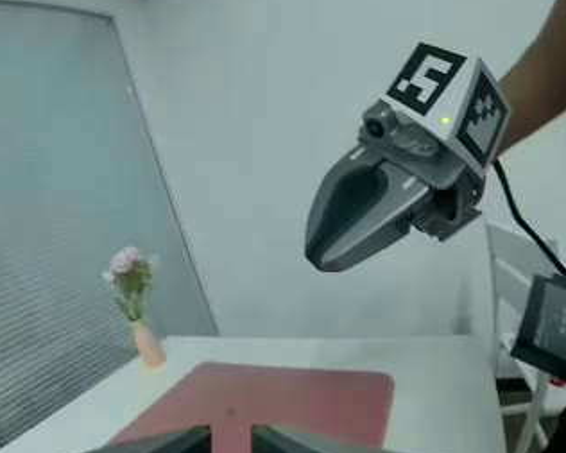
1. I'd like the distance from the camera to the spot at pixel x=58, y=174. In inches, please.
About 30.6in.
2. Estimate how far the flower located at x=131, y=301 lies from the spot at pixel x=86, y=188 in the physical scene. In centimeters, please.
Roughly 59.0cm in a straight line.
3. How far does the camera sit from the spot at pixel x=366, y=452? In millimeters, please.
63mm from the camera.
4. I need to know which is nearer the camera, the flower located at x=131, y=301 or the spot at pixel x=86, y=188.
The flower located at x=131, y=301, I think.
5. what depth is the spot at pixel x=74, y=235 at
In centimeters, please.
Estimated at 78.1cm.
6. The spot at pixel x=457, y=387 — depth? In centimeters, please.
It's 29.3cm away.
